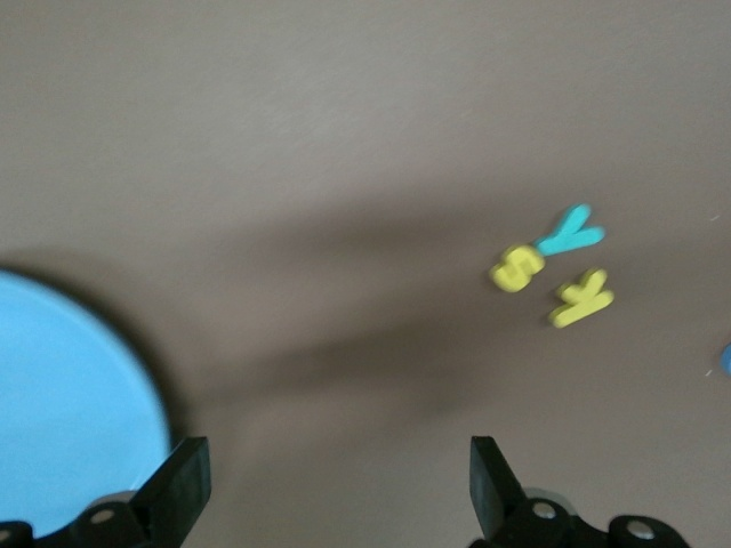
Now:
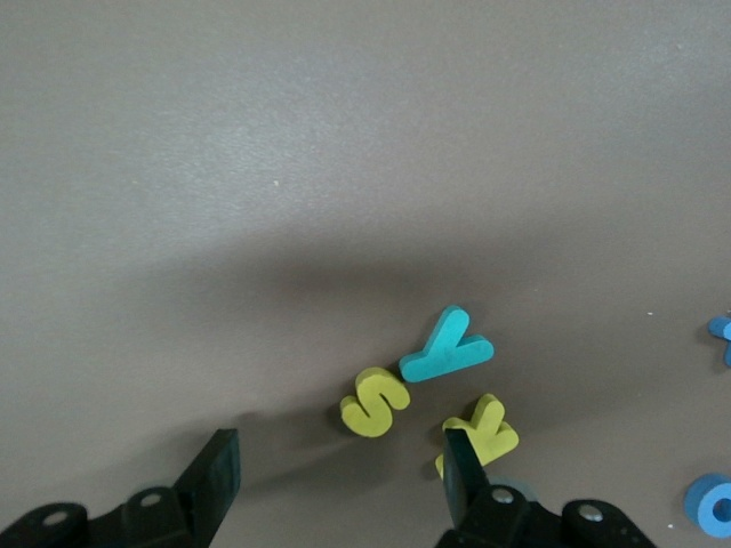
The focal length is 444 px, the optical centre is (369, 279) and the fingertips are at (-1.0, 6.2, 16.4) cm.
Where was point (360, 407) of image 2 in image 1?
[506, 271]
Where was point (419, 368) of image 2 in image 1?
[549, 246]
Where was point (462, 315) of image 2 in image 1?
[582, 211]
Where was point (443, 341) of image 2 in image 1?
[567, 228]
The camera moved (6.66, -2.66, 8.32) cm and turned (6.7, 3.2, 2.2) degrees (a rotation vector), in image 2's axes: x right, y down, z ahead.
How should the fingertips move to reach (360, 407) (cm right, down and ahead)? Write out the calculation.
In image 1: (506, 271)
Lens distortion: small
Corrected for the turn = (506, 271) rotated by (-6.7, -3.2, -2.2) degrees = (480, 318)
Disparity in x = 480 - 360 = 120 px
Pixels from centre = 480 - 369 = 111 px
Depth = (focal length * move right - pixels from centre * move ahead) / disparity = (444 * 6.66 - 111 * 8.32) / 120 = (2957.04 - 923.52) / 120 = 2033.52 / 120 = 16.9 cm
Right of the camera = (x - centre x) * depth / focal length = (360 - 369) * 16.9 / 444 = -0.3 cm
Down from the camera = (y - centre y) * depth / focal length = (407 - 279) * 16.9 / 444 = 4.9 cm
From the fingertips = (right, down, depth) - fingertips = (-0.3, 4.9, 16.9) - (-1.0, 6.2, 16.4) = (0.7, -1.3, 0.5) cm
Is that point where the fingertips would close? maybe
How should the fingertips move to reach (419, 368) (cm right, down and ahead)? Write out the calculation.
In image 1: (549, 246)
Lens distortion: small
Corrected for the turn = (549, 246) rotated by (-6.7, -3.2, -2.2) degrees = (520, 292)
Disparity in x = 520 - 419 = 101 px
Pixels from centre = 520 - 369 = 151 px
Depth = (focal length * move right - pixels from centre * move ahead) / disparity = (444 * 6.66 - 151 * 8.32) / 101 = (2957.04 - 1256.32) / 101 = 1700.72 / 101 = 16.8 cm
Right of the camera = (x - centre x) * depth / focal length = (419 - 369) * 16.8 / 444 = 1.9 cm
Down from the camera = (y - centre y) * depth / focal length = (368 - 279) * 16.8 / 444 = 3.4 cm
From the fingertips = (right, down, depth) - fingertips = (1.9, 3.4, 16.8) - (-1.0, 6.2, 16.4) = (2.9, -2.8, 0.4) cm
Is that point where the fingertips would close? no
